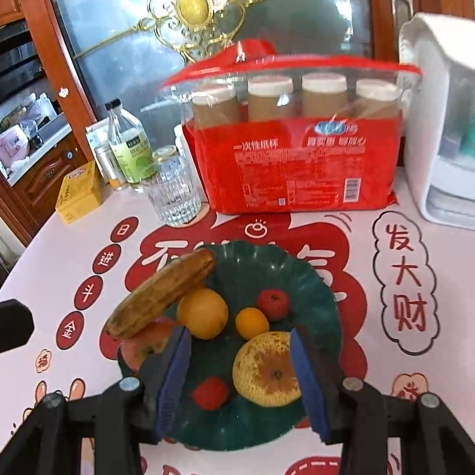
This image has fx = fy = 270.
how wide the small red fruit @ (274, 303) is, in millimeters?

34 millimeters.

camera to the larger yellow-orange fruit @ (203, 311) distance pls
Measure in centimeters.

26.0 centimeters.

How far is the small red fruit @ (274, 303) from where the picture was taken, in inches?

10.8 inches.

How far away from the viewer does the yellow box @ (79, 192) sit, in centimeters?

49.9 centimeters.

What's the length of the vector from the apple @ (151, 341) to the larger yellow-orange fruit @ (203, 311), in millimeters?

59 millimeters.

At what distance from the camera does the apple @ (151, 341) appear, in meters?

0.238 meters.

